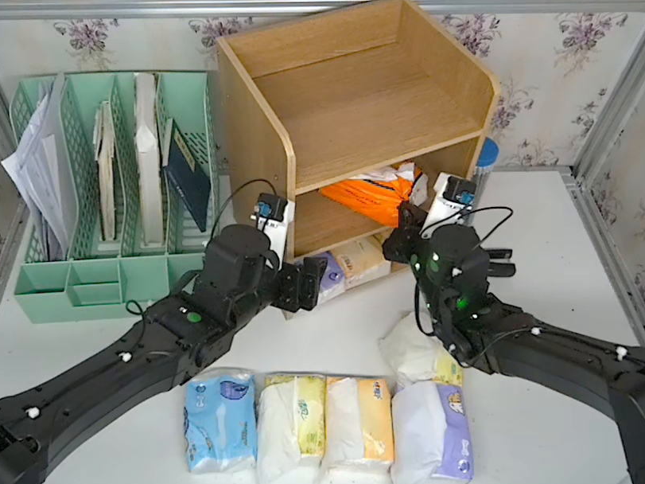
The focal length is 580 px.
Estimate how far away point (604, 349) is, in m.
0.544
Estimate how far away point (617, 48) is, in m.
1.051
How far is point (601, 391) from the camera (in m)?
0.511
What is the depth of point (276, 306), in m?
0.751
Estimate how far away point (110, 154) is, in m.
0.960
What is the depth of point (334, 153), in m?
0.813
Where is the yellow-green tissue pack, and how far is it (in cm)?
(289, 407), 84.7 cm
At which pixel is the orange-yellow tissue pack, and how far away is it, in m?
(357, 412), 0.841 m
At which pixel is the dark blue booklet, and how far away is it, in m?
(187, 182), 1.041 m
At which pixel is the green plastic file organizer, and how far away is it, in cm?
(105, 168), 97.2 cm
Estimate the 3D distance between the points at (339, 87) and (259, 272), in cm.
39.2
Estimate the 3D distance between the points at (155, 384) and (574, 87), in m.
0.981
